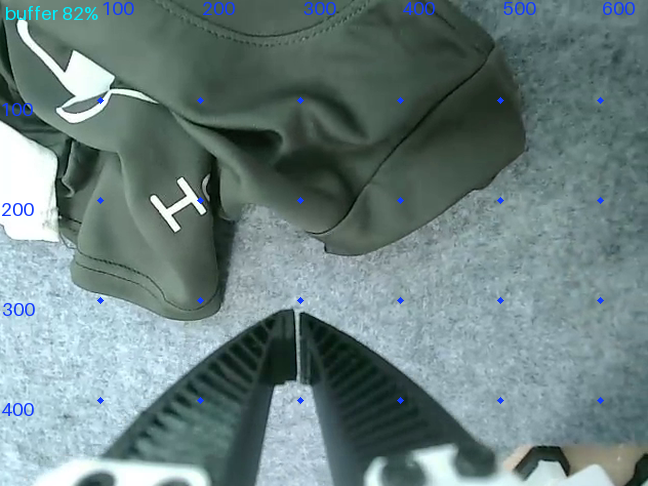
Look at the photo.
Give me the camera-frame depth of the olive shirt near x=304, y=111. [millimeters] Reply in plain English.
The distance between the lens and the olive shirt near x=304, y=111 is 189 mm.

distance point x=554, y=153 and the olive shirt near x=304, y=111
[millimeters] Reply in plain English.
From point x=554, y=153 to the olive shirt near x=304, y=111 it is 119 mm.

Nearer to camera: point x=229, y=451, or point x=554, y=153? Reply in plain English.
Of point x=229, y=451 and point x=554, y=153, nearest the camera position is point x=229, y=451.

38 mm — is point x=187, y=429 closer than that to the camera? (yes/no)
No

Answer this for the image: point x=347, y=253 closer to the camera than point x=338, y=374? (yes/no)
No

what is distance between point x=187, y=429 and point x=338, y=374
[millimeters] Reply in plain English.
The distance separating point x=187, y=429 and point x=338, y=374 is roughly 35 mm.

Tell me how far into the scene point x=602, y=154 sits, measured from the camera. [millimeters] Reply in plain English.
The depth of point x=602, y=154 is 214 mm.

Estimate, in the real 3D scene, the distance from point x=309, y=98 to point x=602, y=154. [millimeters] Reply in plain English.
The real-world distance between point x=309, y=98 and point x=602, y=154 is approximately 137 mm.

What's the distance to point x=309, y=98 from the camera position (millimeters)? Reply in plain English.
The camera is separated from point x=309, y=98 by 190 mm.

